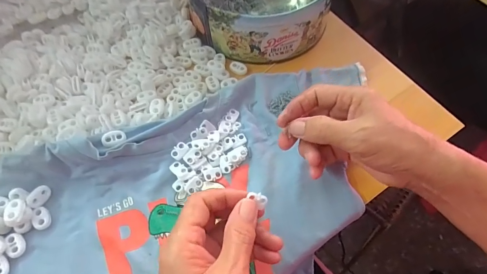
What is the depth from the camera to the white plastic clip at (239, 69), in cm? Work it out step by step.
Opposite edges: (229, 65), (247, 71)
Real span across the view ≈ 2.4 cm
Span in the image = sqrt((247 - 229)^2 + (71 - 65)^2) = 19 px
Focal length ≈ 300 px
Depth = focal length * real span / span in the image = 300 * 2.4 / 19 = 37.9 cm
